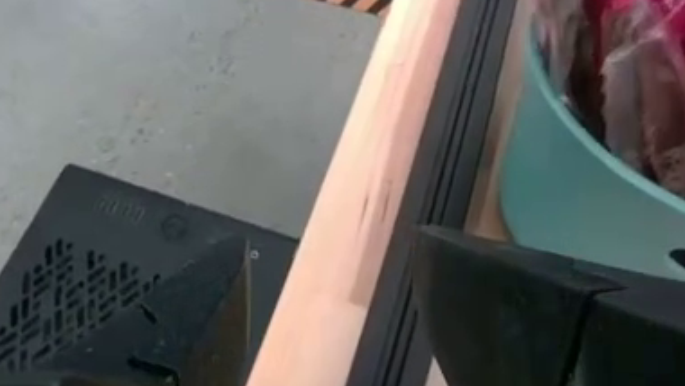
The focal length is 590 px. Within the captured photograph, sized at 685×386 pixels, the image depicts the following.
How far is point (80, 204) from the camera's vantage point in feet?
1.502

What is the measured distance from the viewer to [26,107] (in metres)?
1.112

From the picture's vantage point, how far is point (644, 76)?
136mm

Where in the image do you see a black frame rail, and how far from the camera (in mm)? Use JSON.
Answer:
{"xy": [449, 188], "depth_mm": 183}

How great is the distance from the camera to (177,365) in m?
0.061

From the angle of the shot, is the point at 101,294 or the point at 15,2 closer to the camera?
the point at 101,294

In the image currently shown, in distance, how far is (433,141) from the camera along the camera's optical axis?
0.622ft

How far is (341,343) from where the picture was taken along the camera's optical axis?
16.6cm

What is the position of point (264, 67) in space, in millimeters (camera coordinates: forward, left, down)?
(1158, 160, -253)

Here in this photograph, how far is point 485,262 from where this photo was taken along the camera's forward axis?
0.084 meters

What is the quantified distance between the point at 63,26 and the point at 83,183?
3.034ft

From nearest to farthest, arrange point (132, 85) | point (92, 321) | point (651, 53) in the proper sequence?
point (651, 53) < point (92, 321) < point (132, 85)

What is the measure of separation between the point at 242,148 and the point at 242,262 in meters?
0.991

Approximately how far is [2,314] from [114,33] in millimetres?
934

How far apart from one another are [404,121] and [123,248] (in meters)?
0.318

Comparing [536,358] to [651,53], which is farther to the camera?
[651,53]

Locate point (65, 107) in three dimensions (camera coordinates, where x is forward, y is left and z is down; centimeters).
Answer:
(111.1, 55.8, -17.2)

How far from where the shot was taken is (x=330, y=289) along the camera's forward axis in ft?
0.569
